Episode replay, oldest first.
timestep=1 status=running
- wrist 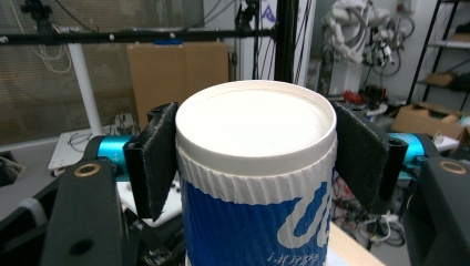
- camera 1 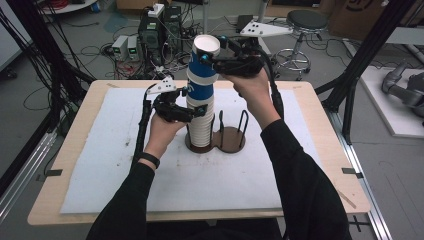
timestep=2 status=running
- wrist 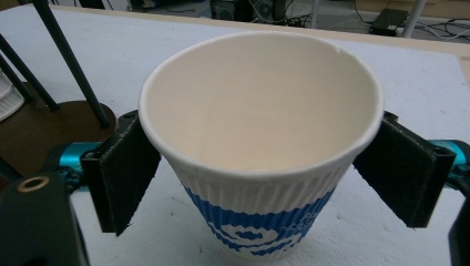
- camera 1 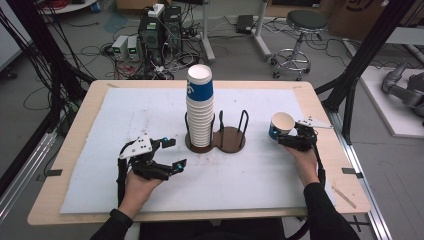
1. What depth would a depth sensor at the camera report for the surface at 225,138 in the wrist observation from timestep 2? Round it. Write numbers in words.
eleven centimetres
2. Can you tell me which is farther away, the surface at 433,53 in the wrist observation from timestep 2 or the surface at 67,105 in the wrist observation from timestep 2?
the surface at 433,53 in the wrist observation from timestep 2
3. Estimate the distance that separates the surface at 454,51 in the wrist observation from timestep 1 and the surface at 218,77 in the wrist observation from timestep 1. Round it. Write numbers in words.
two hundred sixty-one centimetres
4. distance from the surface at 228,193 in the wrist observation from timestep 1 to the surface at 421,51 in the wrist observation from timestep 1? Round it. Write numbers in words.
three hundred forty-three centimetres
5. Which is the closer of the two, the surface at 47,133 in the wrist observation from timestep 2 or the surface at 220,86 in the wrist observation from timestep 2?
the surface at 220,86 in the wrist observation from timestep 2
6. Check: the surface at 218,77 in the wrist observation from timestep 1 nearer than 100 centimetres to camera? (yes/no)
no
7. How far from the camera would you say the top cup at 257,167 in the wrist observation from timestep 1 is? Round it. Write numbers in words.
seven centimetres
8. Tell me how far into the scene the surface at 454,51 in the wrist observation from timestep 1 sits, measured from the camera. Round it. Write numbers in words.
two hundred fifty-six centimetres
